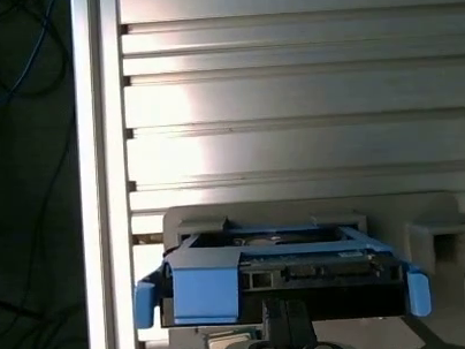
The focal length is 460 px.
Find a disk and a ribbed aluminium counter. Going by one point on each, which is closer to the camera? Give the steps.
Disk: pixel (281, 270), depth ~ 18.7 cm
Ribbed aluminium counter: pixel (344, 37), depth ~ 34.6 cm
Compare the depths: 18.7 < 34.6
Closer to the camera: disk
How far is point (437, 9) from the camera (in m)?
0.348
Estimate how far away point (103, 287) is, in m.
0.339
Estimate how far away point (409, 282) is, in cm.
17.8
